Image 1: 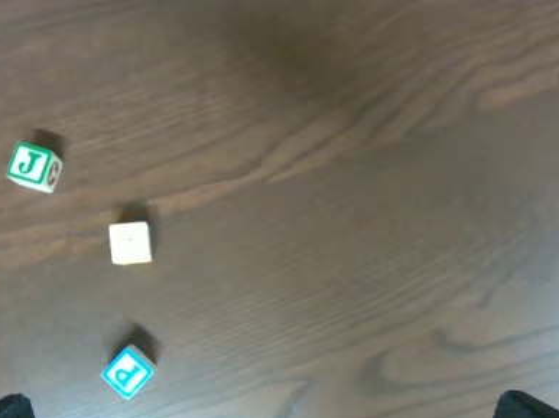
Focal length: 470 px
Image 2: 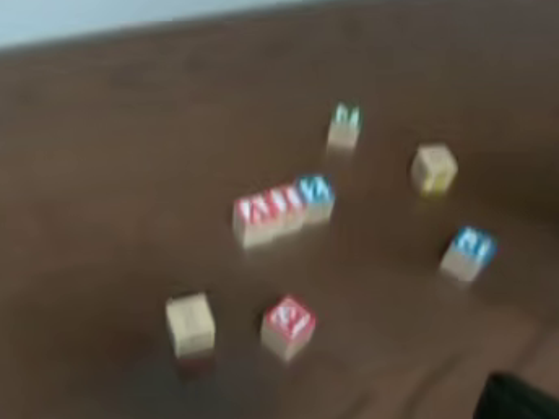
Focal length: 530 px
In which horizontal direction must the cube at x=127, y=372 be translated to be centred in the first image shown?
Right
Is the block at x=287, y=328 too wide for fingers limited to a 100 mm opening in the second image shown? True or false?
False
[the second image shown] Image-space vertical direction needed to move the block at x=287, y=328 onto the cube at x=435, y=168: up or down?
Up
